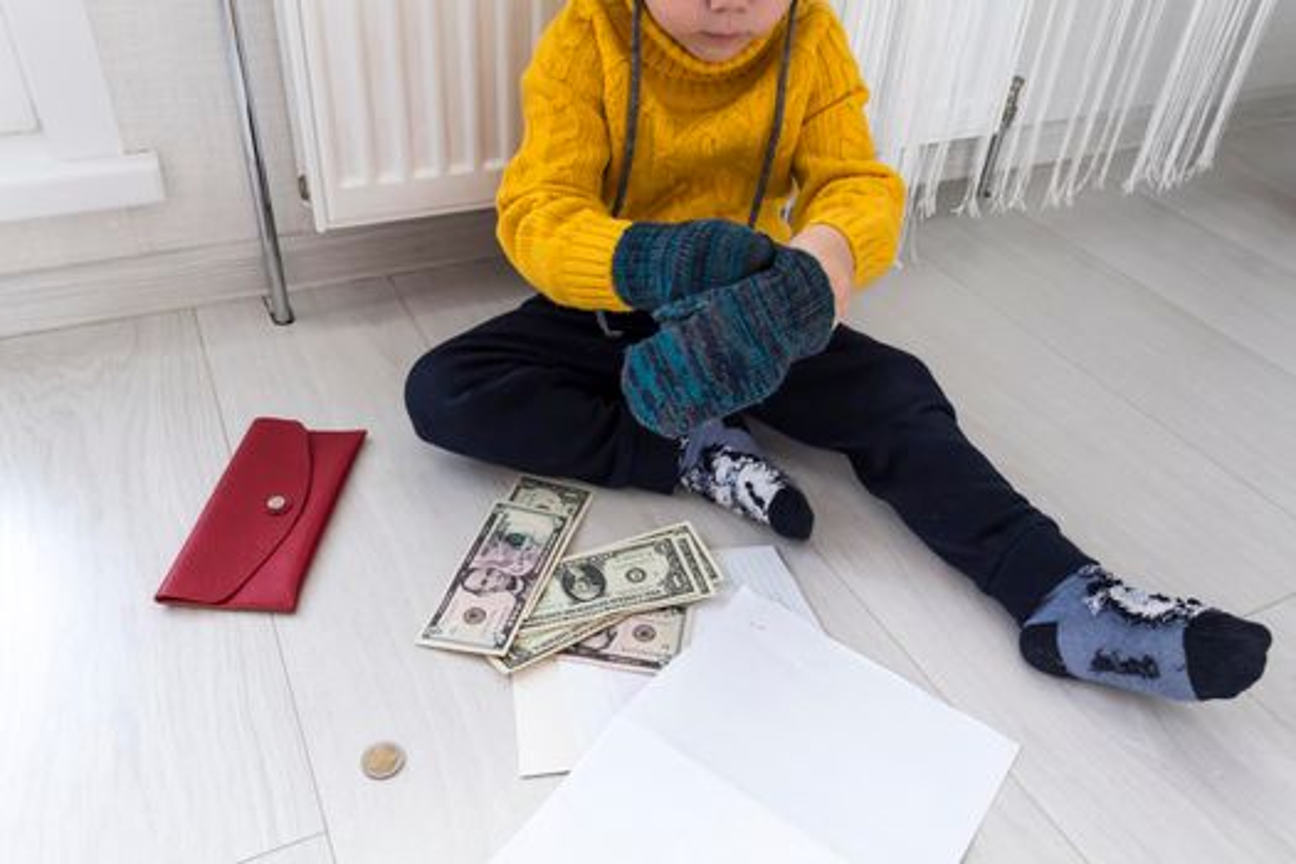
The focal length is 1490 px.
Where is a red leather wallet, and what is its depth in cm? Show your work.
Pixel: (262, 519)
Edge pixels: (203, 603), (324, 433)
Span in the image = sqrt((324 - 203)^2 + (603 - 433)^2) = 209 px
Real span: about 14.7 cm
Distance = focal length * real span / span in the image = 1490 * 14.7 / 209 = 104.8 cm
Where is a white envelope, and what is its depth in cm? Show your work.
Pixel: (606, 689)
Edge pixels: (519, 741), (786, 566)
Span in the image = sqrt((786 - 519)^2 + (741 - 566)^2) = 319 px
Real span: about 20.2 cm
Distance = focal length * real span / span in the image = 1490 * 20.2 / 319 = 94.4 cm
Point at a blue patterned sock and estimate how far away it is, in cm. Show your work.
Pixel: (1141, 640)
Edge pixels: (1028, 620), (1262, 662)
Span in the image = sqrt((1262 - 1028)^2 + (662 - 620)^2) = 238 px
Real span: about 15.1 cm
Distance = focal length * real span / span in the image = 1490 * 15.1 / 238 = 94.5 cm
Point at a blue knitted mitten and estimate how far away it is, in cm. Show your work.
Pixel: (729, 346)
Edge pixels: (633, 411), (828, 280)
Span in the image = sqrt((828 - 633)^2 + (411 - 280)^2) = 235 px
Real span: about 14.6 cm
Distance = focal length * real span / span in the image = 1490 * 14.6 / 235 = 92.6 cm
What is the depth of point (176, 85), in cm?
118.0
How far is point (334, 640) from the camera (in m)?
0.972
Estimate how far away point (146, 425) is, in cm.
113.5
